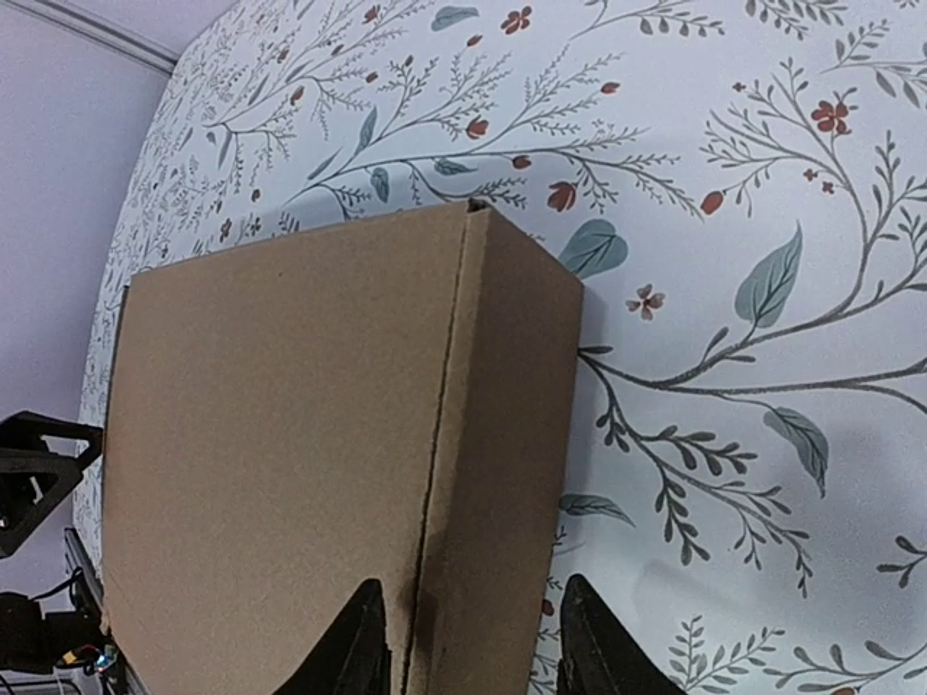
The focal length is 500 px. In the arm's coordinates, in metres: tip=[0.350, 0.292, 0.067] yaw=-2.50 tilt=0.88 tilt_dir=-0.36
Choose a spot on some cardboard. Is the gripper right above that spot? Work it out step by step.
Cardboard: pixel (339, 409)
Where the gripper would land: (573, 556)
Offset right in the picture ≈ -0.035 m
Offset up in the picture ≈ 0.043 m
Picture right, in the arm's axes = (cos(yaw), sin(yaw)) = (cos(-2.50), sin(-2.50)) = (-0.801, -0.598)
Picture up, in the arm's axes = (-sin(yaw), cos(yaw)) = (0.598, -0.801)
Move = offset right * picture right + offset up * picture up = -0.035 * (-0.801, -0.598) + 0.043 * (0.598, -0.801) = (0.054, -0.014) m
Target = tip + move = (0.350, 0.292) + (0.054, -0.014) = (0.404, 0.278) m
Length of the move = sqrt(0.054^2 + (-0.014)^2) = 0.056 m
Lined up (within 0.02 m)? 0.056 >= 0.02, so no
